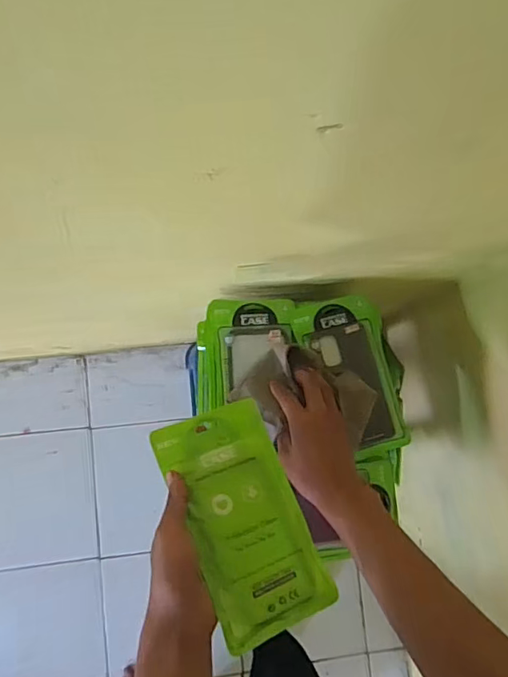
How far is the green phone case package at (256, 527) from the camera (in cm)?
49.5
